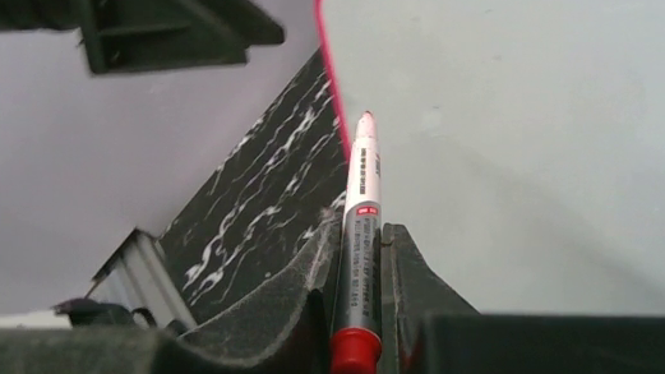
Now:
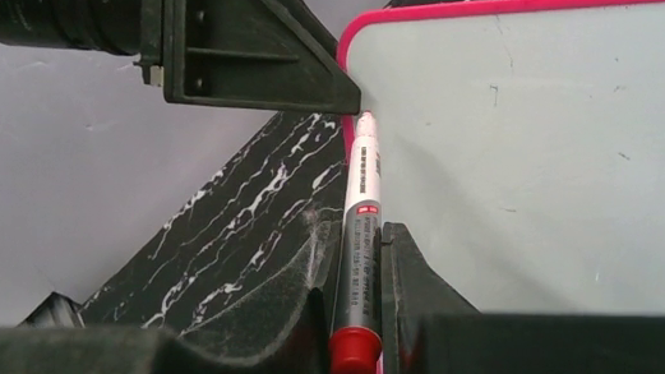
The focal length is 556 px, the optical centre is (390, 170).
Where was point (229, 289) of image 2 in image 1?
[270, 211]
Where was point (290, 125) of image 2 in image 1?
[314, 75]
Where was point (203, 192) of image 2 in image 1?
[247, 137]
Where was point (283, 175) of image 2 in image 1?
[311, 117]
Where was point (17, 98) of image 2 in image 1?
hidden
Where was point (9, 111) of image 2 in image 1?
[86, 80]
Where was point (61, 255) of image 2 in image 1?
[138, 197]
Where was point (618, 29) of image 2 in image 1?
out of view
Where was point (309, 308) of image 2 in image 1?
on the gripper
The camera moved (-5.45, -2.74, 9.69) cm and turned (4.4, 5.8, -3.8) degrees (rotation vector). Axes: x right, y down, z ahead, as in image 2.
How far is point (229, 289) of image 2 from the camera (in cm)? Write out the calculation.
Match in image 1: (270, 211)
Lens distortion: small
Without the rotation = (270, 211) rotated by (-4.4, -5.8, 3.8) degrees = (204, 246)
Disparity in y = 246 - 289 = -43 px
Pixels from centre = 246 - 170 = 76 px
Depth = (focal length · move down - pixels from centre · move ahead) / disparity = (556 · (-2.74) - 76 · 9.69) / (-43) = (-1523.44 - 736.44) / (-43) = -2259.88 / (-43) = 52.6 cm
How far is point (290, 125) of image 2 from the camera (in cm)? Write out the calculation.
Match in image 1: (314, 75)
Lens distortion: small
Without the rotation = (314, 75) rotated by (-4.4, -5.8, 3.8) degrees = (262, 110)
Disparity in x = 262 - 290 = -28 px
Pixels from centre = 262 - 390 = -128 px
Depth = (focal length · move right - pixels from centre · move ahead) / disparity = (556 · (-5.45) - (-128) · 9.69) / (-28) = (-3030.2 - (-1240.32)) / (-28) = -1789.88 / (-28) = 63.9 cm
